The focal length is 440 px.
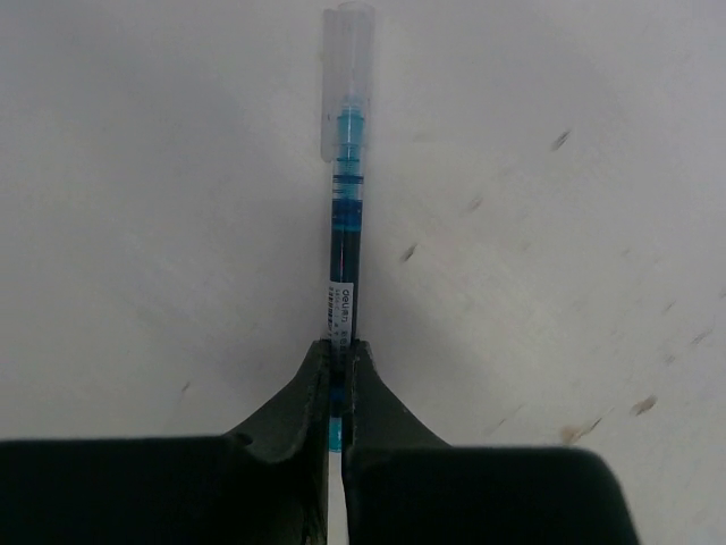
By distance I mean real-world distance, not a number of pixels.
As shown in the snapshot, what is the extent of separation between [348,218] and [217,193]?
0.144ft

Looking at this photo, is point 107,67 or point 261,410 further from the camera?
point 107,67

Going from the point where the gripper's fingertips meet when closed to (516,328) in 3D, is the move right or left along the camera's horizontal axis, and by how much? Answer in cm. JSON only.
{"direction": "right", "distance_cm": 5.9}

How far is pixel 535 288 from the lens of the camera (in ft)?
0.495

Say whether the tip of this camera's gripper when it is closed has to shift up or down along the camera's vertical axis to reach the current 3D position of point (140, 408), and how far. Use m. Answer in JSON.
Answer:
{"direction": "down", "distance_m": 0.021}

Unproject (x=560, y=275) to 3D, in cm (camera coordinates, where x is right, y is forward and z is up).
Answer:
(6.5, 15.0, 0.0)

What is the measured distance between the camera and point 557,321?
0.153 meters

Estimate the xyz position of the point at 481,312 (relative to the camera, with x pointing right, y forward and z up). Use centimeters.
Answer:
(3.8, 15.1, -1.2)

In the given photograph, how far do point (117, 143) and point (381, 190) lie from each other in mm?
85

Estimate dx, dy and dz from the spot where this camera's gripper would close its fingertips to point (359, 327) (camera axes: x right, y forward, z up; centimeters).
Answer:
(0.4, 0.2, 0.7)

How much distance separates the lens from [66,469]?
0.032 m

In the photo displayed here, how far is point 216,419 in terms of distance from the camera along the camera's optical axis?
15.4 cm

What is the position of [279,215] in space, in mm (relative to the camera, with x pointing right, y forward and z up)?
(-29, 144, 20)

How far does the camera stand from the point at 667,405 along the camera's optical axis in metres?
0.160

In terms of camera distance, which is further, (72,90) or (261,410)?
(72,90)

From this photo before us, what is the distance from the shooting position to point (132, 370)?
15.0 centimetres

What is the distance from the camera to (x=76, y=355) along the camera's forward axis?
14.9cm

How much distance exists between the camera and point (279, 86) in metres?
0.137

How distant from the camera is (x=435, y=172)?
0.471ft

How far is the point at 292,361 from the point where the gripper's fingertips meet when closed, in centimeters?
2.0

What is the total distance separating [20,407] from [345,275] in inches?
4.81

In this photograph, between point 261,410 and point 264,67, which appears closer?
point 261,410

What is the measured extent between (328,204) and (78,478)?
0.118 meters

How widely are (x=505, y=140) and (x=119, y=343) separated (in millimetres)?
145

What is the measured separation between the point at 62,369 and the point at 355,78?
0.137 metres
